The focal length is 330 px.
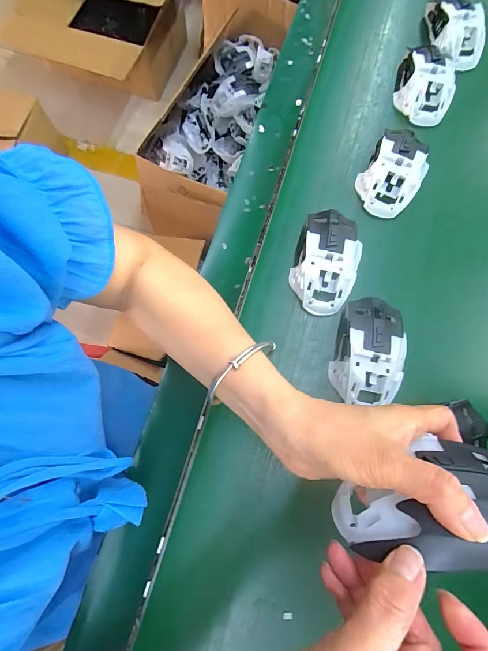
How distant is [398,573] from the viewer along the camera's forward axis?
0.531 ft

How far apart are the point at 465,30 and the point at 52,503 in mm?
668

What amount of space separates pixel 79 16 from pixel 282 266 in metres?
1.439

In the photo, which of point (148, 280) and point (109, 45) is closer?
point (148, 280)

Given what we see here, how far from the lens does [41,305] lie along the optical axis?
0.190 m

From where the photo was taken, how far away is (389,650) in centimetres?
14.2

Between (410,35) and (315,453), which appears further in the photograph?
(410,35)

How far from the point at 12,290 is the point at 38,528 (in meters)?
0.144

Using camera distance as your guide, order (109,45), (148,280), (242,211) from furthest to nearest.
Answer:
(109,45)
(242,211)
(148,280)

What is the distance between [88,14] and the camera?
1150 millimetres

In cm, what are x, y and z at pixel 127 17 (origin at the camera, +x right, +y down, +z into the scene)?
(-41.3, -108.9, 115.0)

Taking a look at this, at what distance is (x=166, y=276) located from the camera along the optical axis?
28.1 cm

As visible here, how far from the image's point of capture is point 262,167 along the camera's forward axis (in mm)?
395

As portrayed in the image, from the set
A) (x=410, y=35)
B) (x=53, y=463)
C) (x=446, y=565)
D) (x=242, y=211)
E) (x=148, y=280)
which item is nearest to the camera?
(x=446, y=565)

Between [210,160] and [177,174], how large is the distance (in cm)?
9.7

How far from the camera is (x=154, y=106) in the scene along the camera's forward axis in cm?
130.5

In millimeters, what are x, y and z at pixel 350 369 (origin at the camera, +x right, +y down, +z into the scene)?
(101, 41, 308)

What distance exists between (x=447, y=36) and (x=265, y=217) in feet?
1.128

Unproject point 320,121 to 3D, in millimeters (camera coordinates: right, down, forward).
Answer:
(99, -265, 424)

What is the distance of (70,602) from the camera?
1.163 feet

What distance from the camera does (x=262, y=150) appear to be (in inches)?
15.88

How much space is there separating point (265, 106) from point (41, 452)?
438 millimetres
